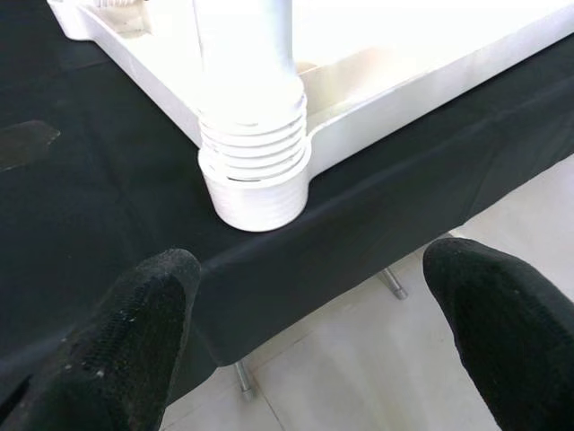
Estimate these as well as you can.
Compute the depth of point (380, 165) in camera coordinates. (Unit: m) Point (380, 165) sits 0.248m from the camera.
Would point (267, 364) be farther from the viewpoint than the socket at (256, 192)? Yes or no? Yes.
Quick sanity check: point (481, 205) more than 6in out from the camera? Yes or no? Yes.
